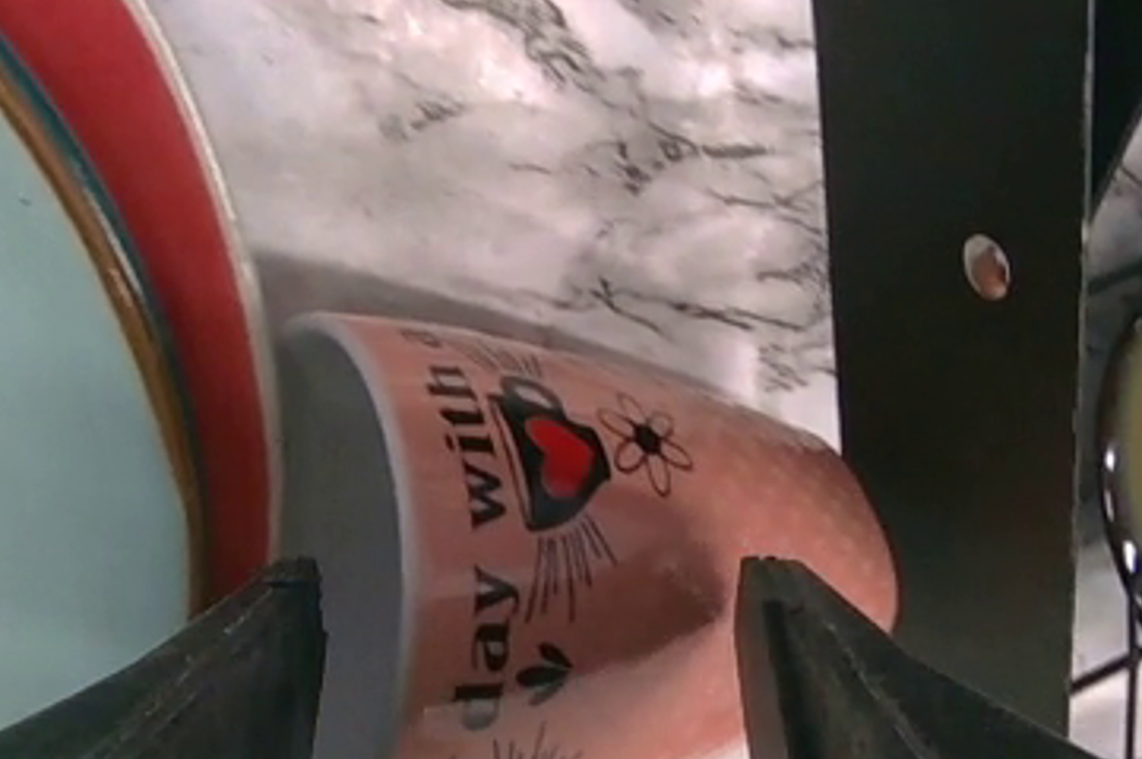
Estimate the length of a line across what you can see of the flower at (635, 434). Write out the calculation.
Actual span ~ 1.1 cm
Edge pixels: (611, 410), (673, 472)
Span in the image = sqrt((673 - 611)**2 + (472 - 410)**2) = 88 px
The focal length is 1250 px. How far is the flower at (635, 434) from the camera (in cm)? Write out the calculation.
Distance = focal length * actual span / span in the image = 1250 * 1.1 / 88 = 15.6 cm
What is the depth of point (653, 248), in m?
0.20
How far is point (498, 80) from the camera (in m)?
0.18
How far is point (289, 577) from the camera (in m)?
0.14
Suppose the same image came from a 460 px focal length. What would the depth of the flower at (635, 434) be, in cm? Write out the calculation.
Distance = focal length * actual span / span in the image = 460 * 1.1 / 88 = 5.8 cm
